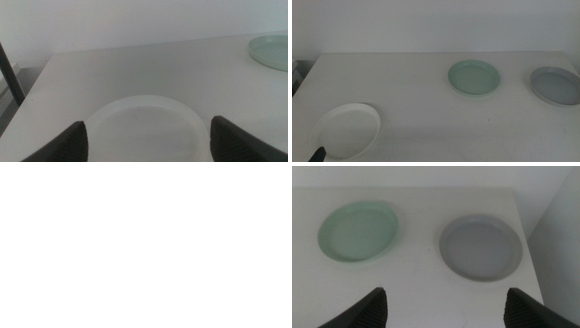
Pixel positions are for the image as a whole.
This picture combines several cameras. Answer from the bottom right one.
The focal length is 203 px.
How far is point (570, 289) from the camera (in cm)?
55.2
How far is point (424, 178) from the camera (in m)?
0.56
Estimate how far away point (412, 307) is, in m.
0.41
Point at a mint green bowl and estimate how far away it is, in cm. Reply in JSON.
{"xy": [358, 231], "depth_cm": 49.9}
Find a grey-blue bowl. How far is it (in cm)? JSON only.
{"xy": [481, 247], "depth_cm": 47.5}
